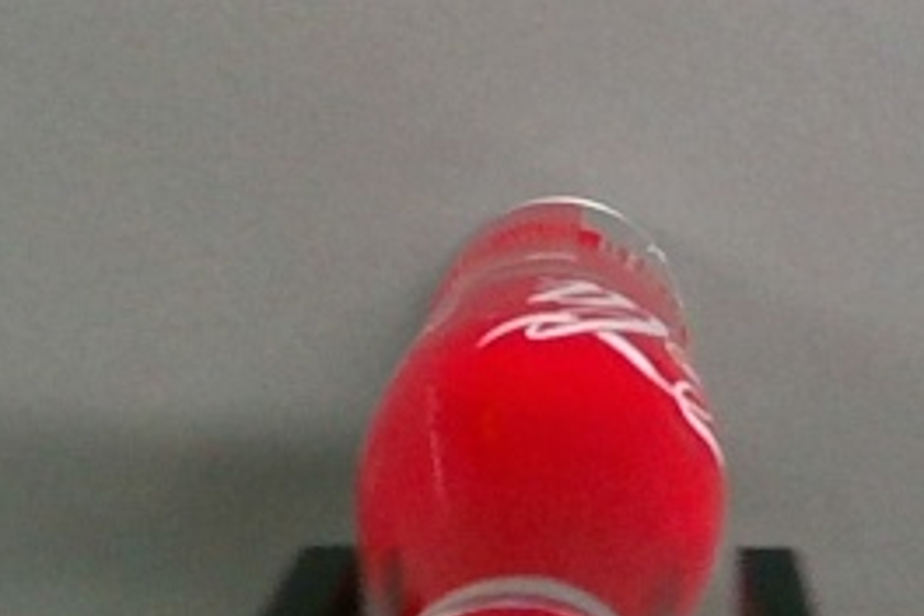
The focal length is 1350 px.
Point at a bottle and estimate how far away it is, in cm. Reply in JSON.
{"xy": [540, 477], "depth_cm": 14.7}
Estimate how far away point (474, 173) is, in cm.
28.8
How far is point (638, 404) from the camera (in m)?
0.158
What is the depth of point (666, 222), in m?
0.291
